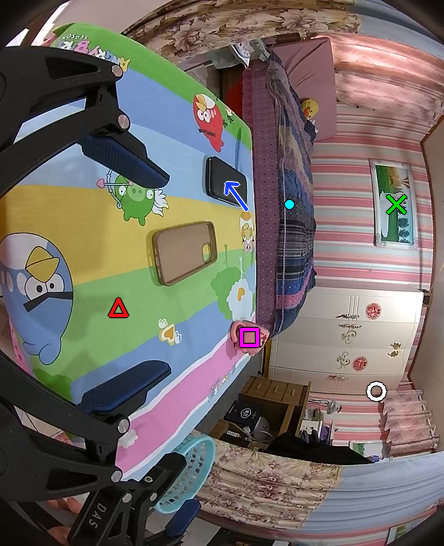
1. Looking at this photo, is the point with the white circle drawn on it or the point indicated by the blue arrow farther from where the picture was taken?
It would be the point with the white circle drawn on it.
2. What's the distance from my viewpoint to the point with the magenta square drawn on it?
Somewhere near 488 millimetres.
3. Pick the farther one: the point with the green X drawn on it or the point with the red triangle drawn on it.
The point with the green X drawn on it, I'd say.
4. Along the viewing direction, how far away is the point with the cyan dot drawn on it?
It's about 1162 millimetres away.
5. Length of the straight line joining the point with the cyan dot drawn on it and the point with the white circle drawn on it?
About 2962 millimetres.
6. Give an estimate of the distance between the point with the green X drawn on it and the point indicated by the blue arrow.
roughly 3193 millimetres
